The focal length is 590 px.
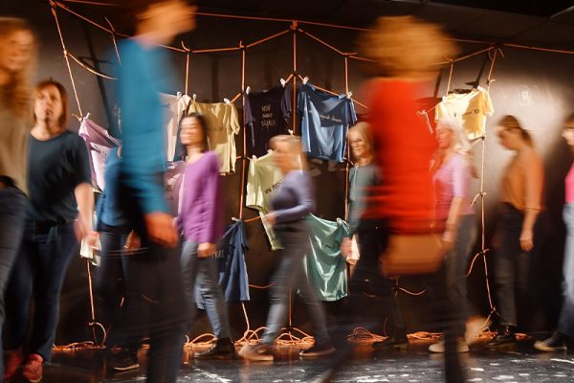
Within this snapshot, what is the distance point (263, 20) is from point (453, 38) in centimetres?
203

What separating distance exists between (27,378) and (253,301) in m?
2.50

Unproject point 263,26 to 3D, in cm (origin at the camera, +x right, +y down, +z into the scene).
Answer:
(-22, -158, 561)

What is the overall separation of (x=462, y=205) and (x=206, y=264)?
5.56ft

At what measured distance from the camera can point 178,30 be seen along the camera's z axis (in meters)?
1.86

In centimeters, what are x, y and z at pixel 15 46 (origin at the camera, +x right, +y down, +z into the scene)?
(-90, -48, 194)

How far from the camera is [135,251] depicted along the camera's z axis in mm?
1698

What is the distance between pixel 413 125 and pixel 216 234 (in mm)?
1586

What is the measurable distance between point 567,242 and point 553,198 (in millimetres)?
1982

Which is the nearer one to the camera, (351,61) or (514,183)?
(514,183)

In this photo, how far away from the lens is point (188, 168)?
3420 mm

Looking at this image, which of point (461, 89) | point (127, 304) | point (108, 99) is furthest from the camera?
point (461, 89)

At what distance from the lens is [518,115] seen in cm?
621

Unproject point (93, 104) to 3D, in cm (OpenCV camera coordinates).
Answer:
(-167, -75, 504)

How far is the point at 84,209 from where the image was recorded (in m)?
3.06

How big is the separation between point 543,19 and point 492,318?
9.88ft

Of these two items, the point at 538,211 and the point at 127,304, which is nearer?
the point at 127,304

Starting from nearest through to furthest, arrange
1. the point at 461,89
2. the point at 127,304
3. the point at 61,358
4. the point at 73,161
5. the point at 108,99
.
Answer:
the point at 127,304, the point at 73,161, the point at 61,358, the point at 108,99, the point at 461,89

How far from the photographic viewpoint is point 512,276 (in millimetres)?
4504

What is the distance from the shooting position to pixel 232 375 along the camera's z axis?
3.40 metres

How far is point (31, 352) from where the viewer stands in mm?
2947

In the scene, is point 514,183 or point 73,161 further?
point 514,183

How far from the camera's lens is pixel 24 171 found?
199 centimetres
